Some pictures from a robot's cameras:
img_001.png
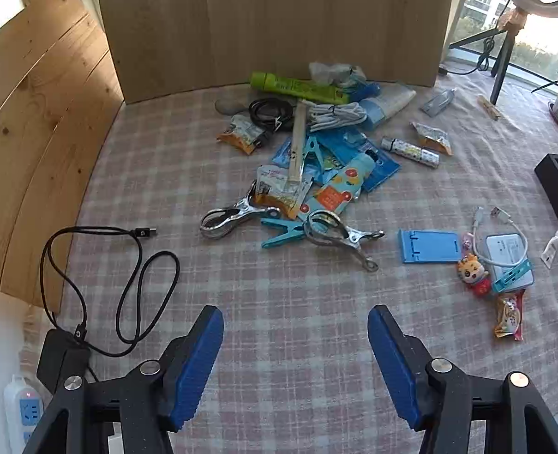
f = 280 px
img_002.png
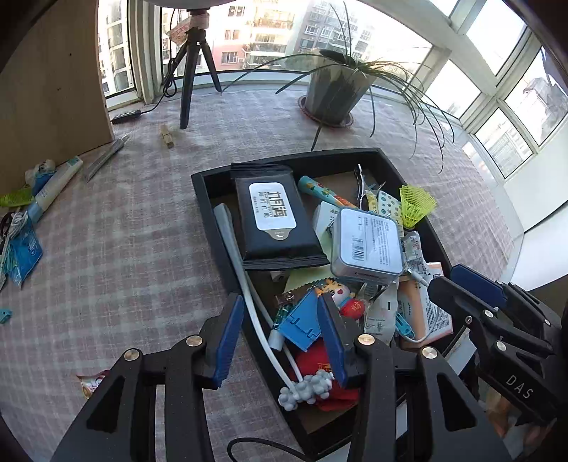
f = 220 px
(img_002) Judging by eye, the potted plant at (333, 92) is 332 millimetres from the camera.
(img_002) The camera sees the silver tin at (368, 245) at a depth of 189 millimetres.
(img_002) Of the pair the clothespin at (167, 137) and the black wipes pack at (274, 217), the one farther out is the clothespin.
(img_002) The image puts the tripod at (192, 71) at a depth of 261 millimetres.
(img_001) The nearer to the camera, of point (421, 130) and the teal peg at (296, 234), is the teal peg at (296, 234).
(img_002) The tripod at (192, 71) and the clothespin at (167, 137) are 124 millimetres apart.
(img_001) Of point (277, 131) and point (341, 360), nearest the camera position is point (341, 360).
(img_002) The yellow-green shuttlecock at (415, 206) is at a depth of 297 millimetres.
